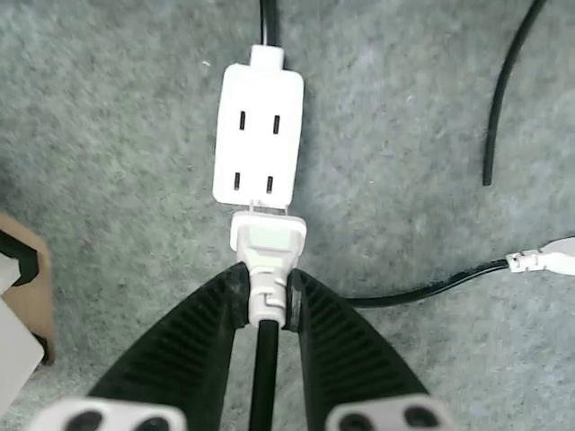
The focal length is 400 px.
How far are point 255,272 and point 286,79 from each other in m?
0.067

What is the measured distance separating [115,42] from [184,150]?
0.045 meters

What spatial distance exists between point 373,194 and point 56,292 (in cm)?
15.6

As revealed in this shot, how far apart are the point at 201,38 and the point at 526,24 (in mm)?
120

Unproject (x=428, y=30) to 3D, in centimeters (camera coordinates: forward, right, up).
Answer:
(15.1, 4.9, 6.9)

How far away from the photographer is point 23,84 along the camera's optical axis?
0.154 m

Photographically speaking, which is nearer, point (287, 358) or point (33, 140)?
point (33, 140)

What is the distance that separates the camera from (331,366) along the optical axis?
90 mm

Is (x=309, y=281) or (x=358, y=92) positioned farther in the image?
(x=358, y=92)

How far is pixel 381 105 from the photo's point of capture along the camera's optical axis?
0.162 m

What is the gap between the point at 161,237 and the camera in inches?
7.22

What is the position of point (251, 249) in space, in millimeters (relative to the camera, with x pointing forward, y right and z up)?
(133, -15, -11)

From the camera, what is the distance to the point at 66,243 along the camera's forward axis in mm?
183

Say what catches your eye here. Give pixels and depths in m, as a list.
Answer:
- white two-prong plug [267,244]: 0.136 m
- white outlet block [258,134]: 0.142 m

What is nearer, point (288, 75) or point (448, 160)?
point (288, 75)

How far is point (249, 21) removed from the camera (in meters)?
0.147

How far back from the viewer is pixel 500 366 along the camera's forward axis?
0.224 m

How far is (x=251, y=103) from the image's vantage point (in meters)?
0.140
